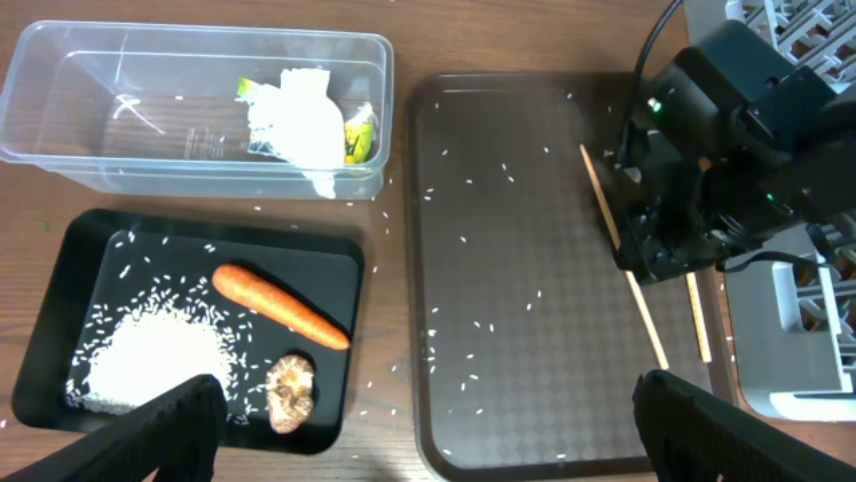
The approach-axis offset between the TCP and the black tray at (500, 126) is four hundred nine millimetres.
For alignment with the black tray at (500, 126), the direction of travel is right.
